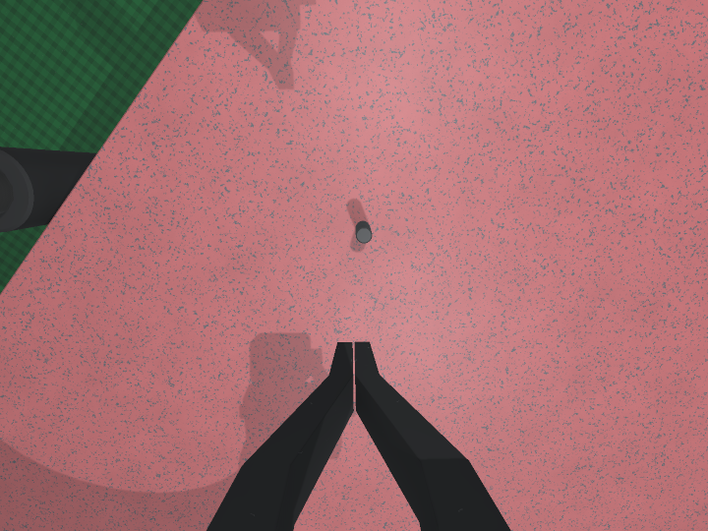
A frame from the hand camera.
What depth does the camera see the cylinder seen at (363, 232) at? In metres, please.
About 0.392 m from the camera.

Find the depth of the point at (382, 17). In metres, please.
The point at (382, 17) sits about 0.393 m away.

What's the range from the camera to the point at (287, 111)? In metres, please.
0.414 m from the camera.

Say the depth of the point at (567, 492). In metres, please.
Its depth is about 0.526 m.

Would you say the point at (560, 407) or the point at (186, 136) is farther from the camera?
The more distant is the point at (560, 407).

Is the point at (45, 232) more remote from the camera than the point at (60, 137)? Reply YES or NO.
NO.

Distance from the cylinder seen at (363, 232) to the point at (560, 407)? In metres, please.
approx 0.343 m

